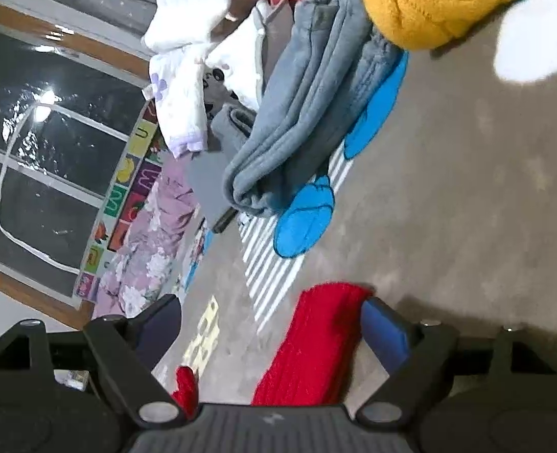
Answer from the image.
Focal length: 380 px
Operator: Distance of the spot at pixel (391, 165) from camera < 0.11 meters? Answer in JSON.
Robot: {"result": false}
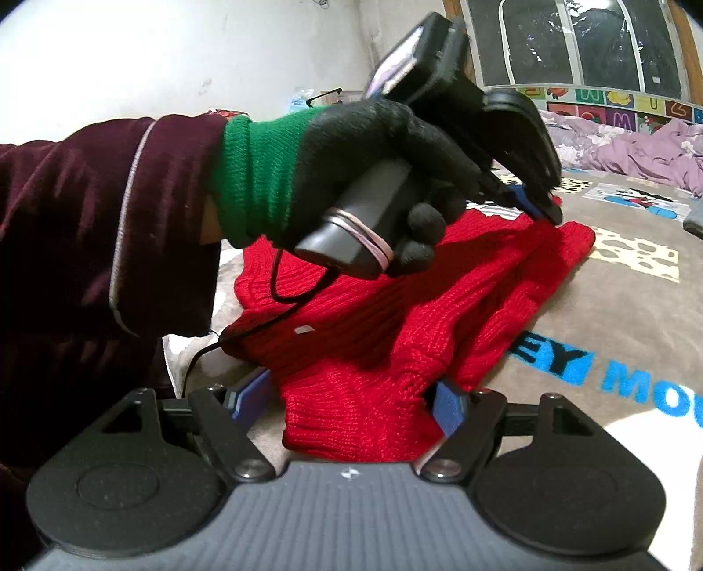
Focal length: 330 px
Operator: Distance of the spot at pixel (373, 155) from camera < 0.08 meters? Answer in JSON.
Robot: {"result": false}
